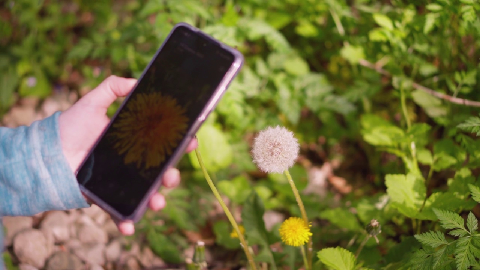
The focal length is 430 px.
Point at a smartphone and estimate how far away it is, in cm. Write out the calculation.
Position in the image: (157, 121)
Edge pixels: (99, 206), (213, 39)
Span in pixels = sqrt((213 - 99)**2 + (206 - 39)**2) = 202 px
Actual span ~ 16.7 cm
Depth = focal length * actual span / span in pixels = 430 * 16.7 / 202 = 35.5 cm
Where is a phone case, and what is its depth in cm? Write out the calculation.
Position in the image: (183, 142)
Edge pixels: (110, 214), (226, 45)
Span in pixels = sqrt((226 - 110)**2 + (214 - 45)**2) = 205 px
Actual span ~ 16.3 cm
Depth = focal length * actual span / span in pixels = 430 * 16.3 / 205 = 34.2 cm
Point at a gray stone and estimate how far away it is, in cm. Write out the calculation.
Position in the image: (31, 247)
Edge pixels: (21, 231), (42, 266)
Span in pixels = sqrt((42 - 21)**2 + (266 - 231)**2) = 41 px
Actual span ~ 4.0 cm
Depth = focal length * actual span / span in pixels = 430 * 4.0 / 41 = 42.0 cm
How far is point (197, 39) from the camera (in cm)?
35.6
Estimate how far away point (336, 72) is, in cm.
58.2
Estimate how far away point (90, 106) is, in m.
0.39
